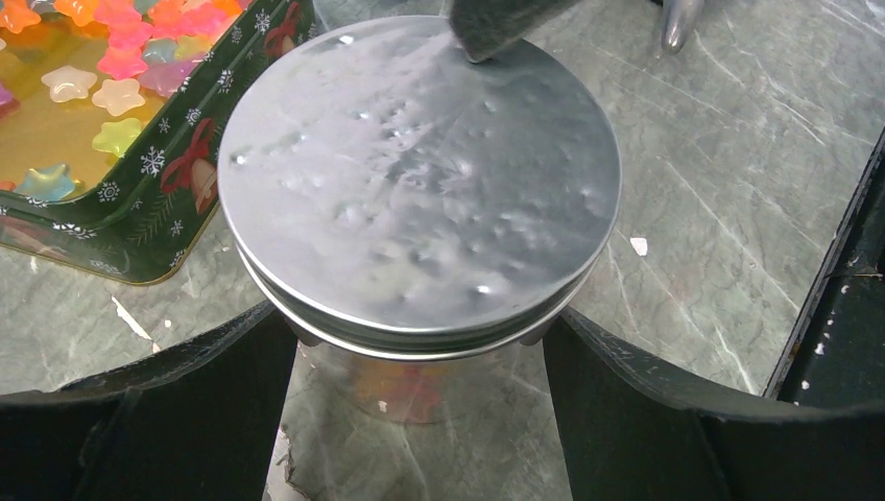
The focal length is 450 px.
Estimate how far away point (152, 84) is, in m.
0.215
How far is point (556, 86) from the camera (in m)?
0.102
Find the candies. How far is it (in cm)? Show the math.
Pixel: (116, 94)
Endpoints: (96, 105), (138, 85)
Size in the image = sqrt((138 - 96)^2 + (105 - 85)^2) = 47 px
Physical size: about 2.1 cm
Distance = focal length * physical size / size in the image = 450 * 2.1 / 47 = 20.1 cm
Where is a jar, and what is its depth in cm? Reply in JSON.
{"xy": [407, 388], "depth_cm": 11.3}
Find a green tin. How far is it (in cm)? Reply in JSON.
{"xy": [125, 236], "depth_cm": 15.2}
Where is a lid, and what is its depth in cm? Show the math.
Pixel: (416, 177)
Endpoints: (219, 172), (618, 172)
Size in the image = 618 - 219 = 399 px
Physical size: about 7.9 cm
Distance = focal length * physical size / size in the image = 450 * 7.9 / 399 = 8.9 cm
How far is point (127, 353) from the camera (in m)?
0.164
